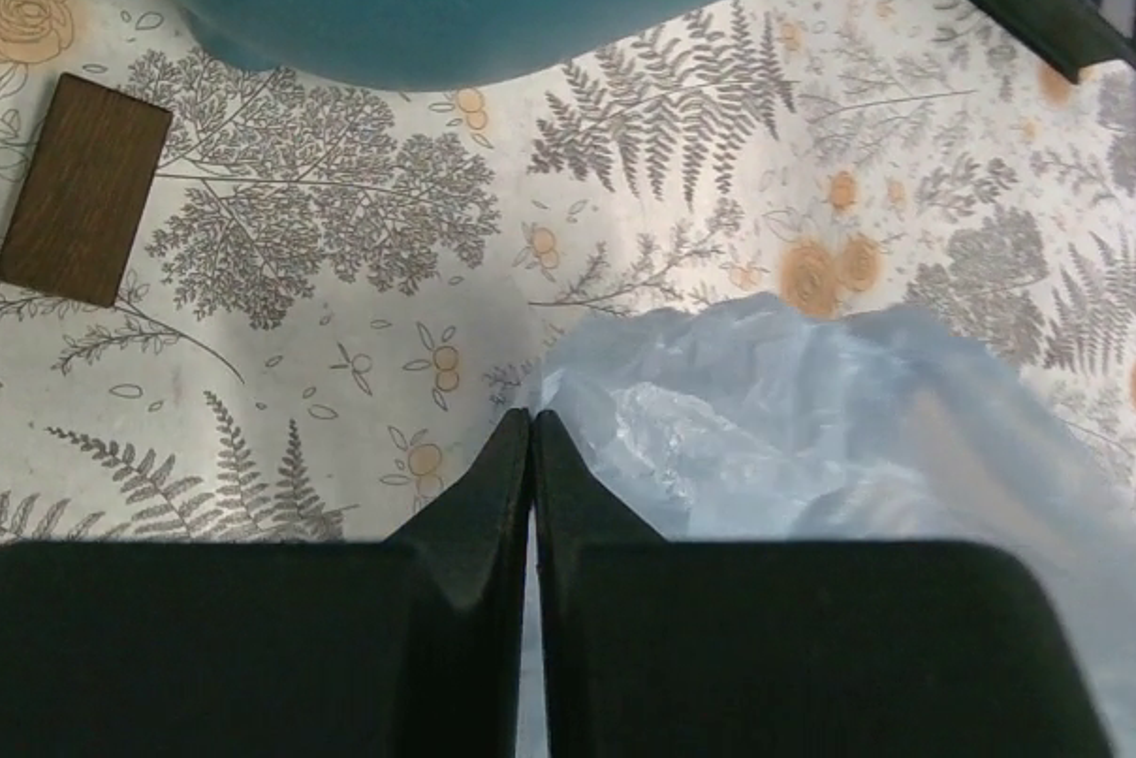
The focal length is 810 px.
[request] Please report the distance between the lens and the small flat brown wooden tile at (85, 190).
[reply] Roughly 0.22m
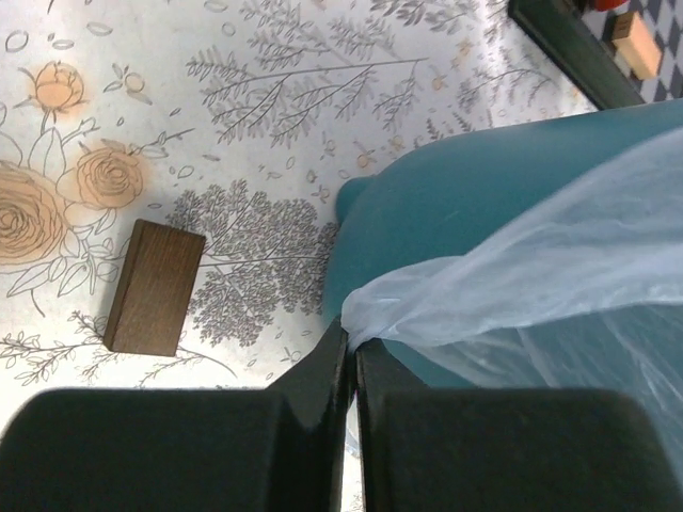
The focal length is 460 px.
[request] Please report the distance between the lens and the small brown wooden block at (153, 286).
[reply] Roughly 0.21m
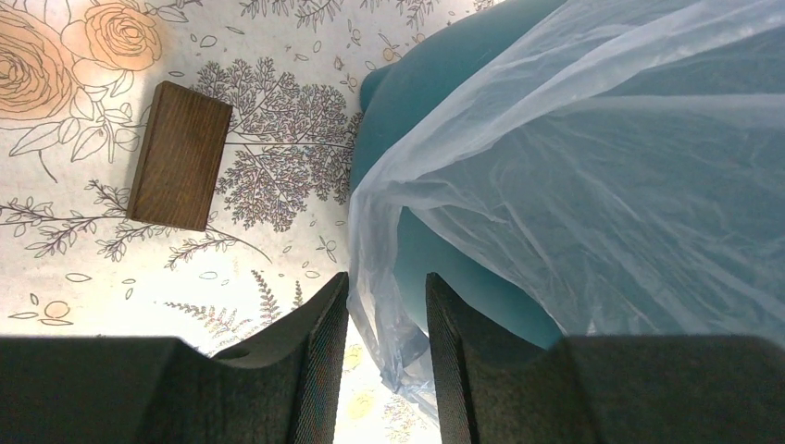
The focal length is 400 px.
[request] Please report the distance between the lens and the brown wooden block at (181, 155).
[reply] Roughly 0.17m
